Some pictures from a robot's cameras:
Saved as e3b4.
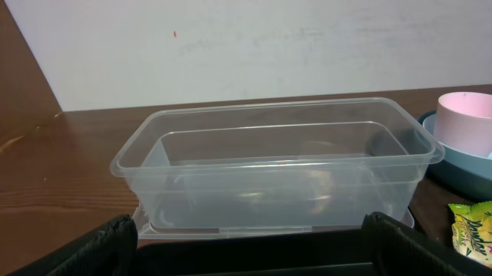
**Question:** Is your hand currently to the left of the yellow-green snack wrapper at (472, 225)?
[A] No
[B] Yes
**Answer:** [B] Yes

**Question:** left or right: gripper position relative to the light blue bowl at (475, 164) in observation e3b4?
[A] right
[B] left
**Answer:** [B] left

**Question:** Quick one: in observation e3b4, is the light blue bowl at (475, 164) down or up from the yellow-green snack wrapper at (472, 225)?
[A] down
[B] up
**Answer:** [B] up

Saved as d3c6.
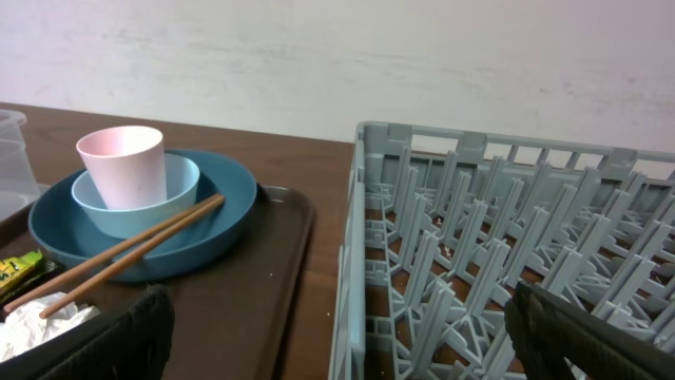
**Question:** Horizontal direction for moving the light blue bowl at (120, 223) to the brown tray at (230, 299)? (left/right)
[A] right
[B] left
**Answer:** [A] right

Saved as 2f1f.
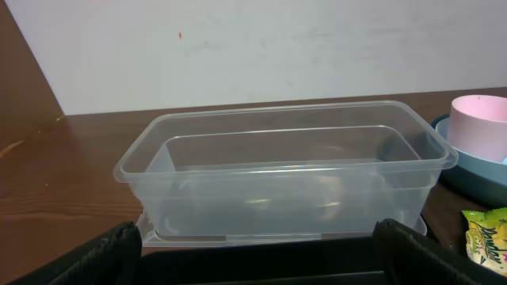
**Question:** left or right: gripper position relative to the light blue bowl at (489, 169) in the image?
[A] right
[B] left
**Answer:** [B] left

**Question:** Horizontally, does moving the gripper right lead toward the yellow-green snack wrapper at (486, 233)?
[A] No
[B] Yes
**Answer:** [B] Yes

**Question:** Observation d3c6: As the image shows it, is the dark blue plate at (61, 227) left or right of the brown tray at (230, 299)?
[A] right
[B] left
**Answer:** [B] left

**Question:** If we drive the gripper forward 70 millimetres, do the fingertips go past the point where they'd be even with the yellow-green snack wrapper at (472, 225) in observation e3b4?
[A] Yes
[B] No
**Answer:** [B] No

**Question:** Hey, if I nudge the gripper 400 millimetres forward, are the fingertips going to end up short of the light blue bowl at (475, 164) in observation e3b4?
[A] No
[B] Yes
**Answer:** [A] No

